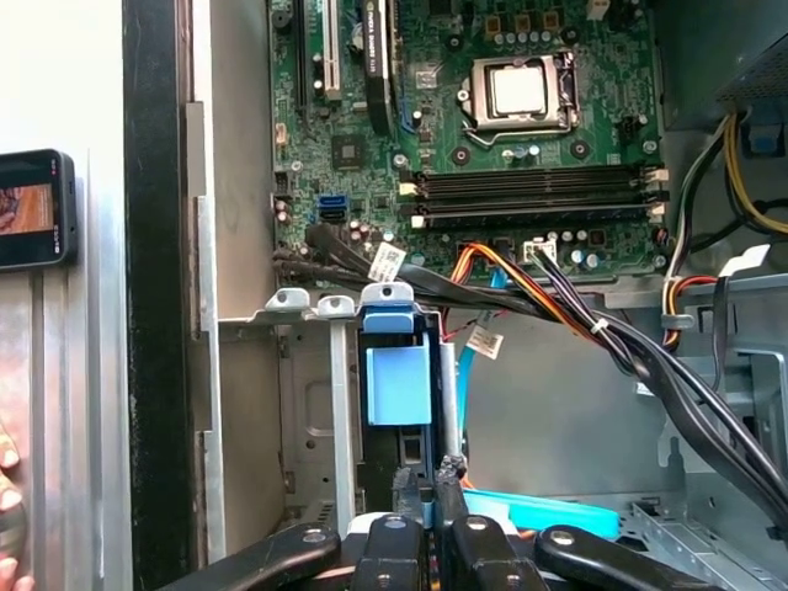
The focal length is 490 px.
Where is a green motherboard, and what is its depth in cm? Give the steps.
Position in the image: (333, 154)
Opposite edges: (273, 140), (658, 140)
Apparent span = 658 - 273 = 385 px
True span ≈ 24.3 cm
Distance = focal length * true span / apparent span = 490 * 24.3 / 385 = 30.9 cm
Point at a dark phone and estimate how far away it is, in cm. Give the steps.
Position in the image: (37, 179)
Opposite edges: (38, 150), (38, 266)
Apparent span = 266 - 150 = 116 px
True span ≈ 7.8 cm
Distance = focal length * true span / apparent span = 490 * 7.8 / 116 = 32.9 cm
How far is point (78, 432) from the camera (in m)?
0.328
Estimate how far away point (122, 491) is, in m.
0.326
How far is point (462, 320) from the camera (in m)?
0.264
